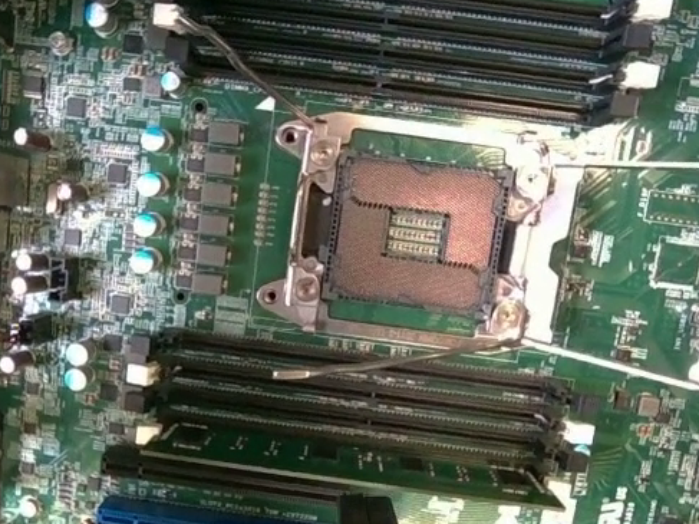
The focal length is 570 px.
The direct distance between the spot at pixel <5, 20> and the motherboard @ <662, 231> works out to 23.7 centimetres.
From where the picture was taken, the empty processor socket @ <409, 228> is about 20.0 centimetres away.
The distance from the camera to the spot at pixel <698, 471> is 20.9 centimetres.
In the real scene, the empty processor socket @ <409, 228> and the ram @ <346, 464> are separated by 8.3 centimetres, point to point.
